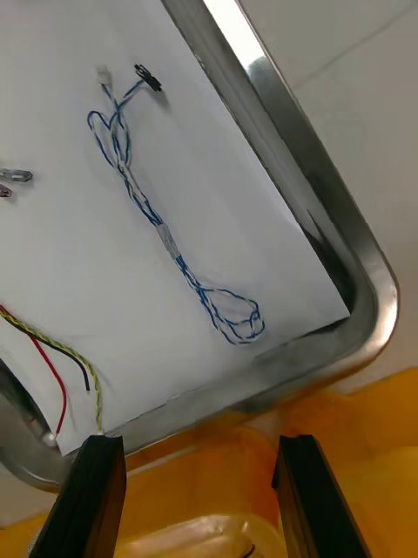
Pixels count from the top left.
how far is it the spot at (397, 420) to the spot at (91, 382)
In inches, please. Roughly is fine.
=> 7 in.
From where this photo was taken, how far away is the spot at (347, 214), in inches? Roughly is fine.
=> 6 in.
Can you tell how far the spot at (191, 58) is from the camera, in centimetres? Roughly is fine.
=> 16 cm.
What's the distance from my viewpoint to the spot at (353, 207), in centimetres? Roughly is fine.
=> 14 cm.
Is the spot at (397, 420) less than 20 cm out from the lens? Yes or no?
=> Yes.
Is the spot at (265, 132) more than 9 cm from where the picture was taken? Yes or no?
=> Yes.
